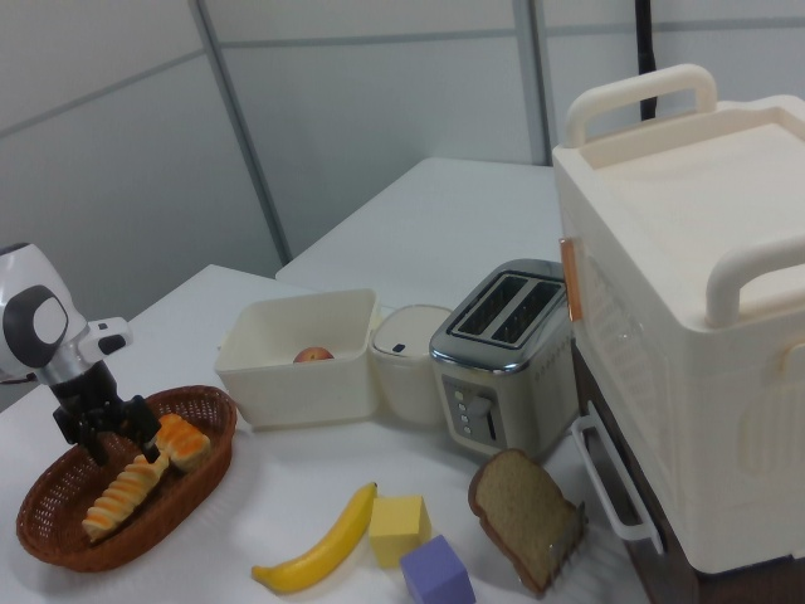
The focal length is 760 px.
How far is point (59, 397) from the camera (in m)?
1.012
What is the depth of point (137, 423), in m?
1.035
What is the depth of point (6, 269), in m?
0.910
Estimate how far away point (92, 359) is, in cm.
99.9
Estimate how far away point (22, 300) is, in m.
0.885
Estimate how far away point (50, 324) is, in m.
0.906
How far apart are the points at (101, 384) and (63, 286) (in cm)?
14.1
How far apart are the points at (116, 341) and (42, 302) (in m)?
0.133
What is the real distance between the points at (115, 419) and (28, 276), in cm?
23.5
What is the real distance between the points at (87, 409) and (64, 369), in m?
0.069
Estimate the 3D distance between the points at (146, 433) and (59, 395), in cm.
12.2
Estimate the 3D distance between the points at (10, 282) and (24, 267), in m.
0.031
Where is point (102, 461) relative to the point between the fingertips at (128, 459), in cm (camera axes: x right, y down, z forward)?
-4.2, 0.4, 1.0
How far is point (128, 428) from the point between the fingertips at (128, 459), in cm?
7.6
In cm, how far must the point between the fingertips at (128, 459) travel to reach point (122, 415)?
8.2
